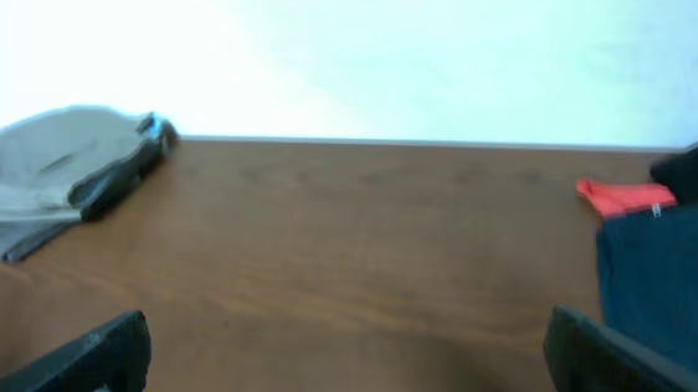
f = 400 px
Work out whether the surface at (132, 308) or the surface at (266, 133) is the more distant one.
surface at (266, 133)
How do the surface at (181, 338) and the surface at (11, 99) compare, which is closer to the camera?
surface at (181, 338)
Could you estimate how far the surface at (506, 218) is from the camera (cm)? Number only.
51.0
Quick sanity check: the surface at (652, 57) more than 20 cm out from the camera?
yes
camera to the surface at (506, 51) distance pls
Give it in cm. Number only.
53.1
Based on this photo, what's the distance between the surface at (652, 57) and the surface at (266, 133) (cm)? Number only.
56.6
